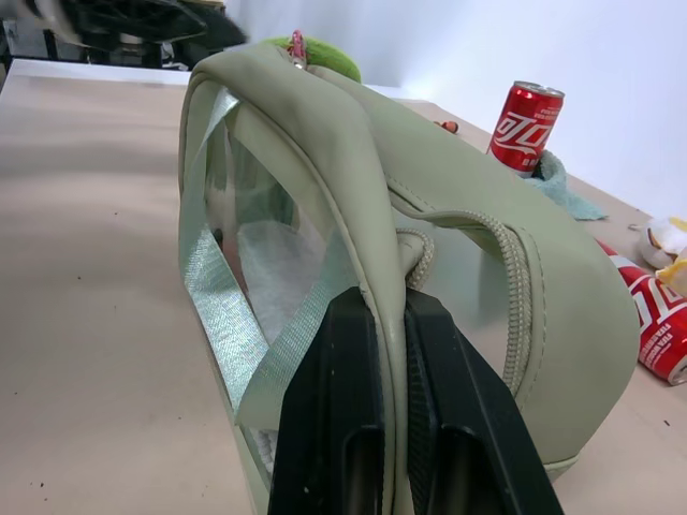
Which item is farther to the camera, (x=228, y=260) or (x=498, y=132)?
(x=498, y=132)

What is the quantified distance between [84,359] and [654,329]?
362 mm

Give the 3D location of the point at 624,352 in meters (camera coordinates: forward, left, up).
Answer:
(0.099, -0.068, -0.023)

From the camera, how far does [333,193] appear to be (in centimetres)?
10.1

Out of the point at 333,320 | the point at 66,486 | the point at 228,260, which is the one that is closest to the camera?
the point at 333,320

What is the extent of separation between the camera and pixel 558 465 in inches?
4.11

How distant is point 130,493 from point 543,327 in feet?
0.604

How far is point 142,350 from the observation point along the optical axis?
0.248 m

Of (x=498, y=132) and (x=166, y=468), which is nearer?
(x=166, y=468)

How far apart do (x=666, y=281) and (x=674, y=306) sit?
3.9 cm

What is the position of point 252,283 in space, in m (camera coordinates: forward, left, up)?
(0.217, 0.044, -0.014)

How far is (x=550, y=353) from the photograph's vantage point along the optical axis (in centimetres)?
9.0

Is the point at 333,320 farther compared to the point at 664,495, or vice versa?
the point at 664,495

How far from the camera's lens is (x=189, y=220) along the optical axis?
8.71 inches

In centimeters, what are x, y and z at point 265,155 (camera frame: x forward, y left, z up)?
(14.1, 2.4, 3.4)

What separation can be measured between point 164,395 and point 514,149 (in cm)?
41.9

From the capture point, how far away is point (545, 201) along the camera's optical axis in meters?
0.100

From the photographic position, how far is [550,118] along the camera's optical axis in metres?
0.440

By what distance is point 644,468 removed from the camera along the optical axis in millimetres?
233

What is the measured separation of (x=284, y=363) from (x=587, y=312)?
0.264 ft

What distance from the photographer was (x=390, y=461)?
0.237ft

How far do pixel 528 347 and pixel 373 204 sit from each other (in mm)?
45

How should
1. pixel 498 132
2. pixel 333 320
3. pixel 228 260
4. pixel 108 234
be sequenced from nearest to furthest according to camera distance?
pixel 333 320
pixel 228 260
pixel 108 234
pixel 498 132
